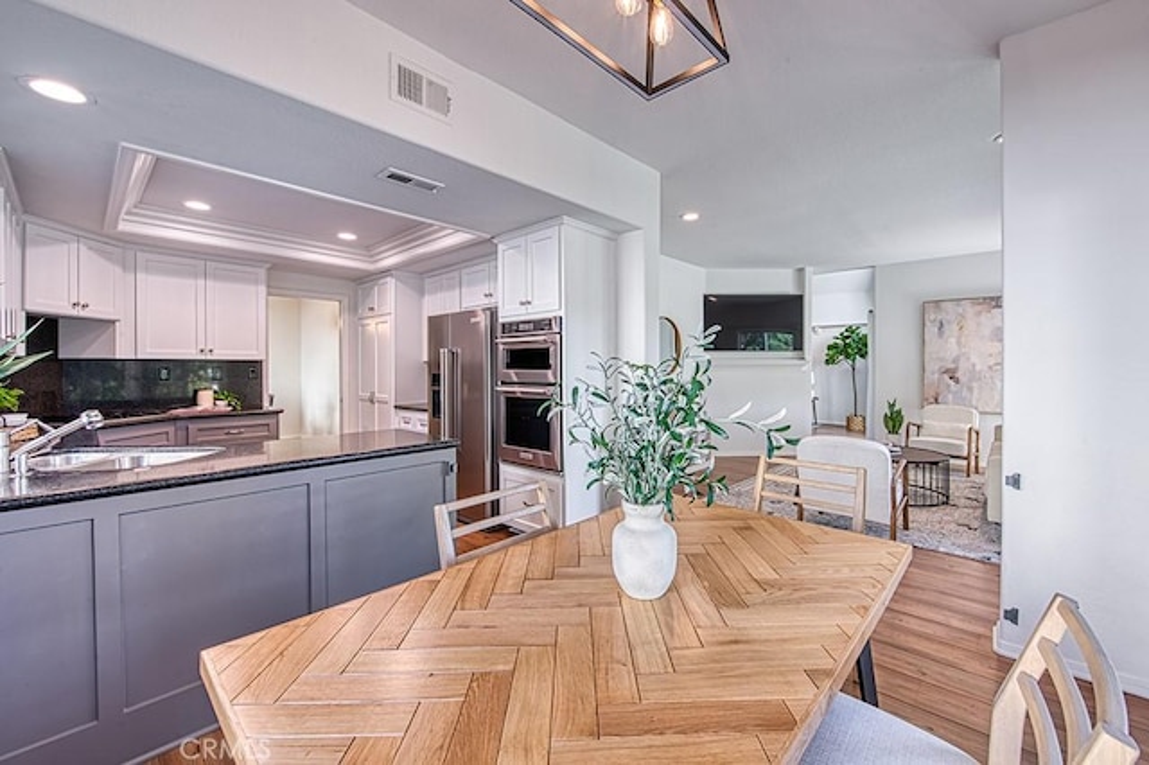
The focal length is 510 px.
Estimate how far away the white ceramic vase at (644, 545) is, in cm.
119.8
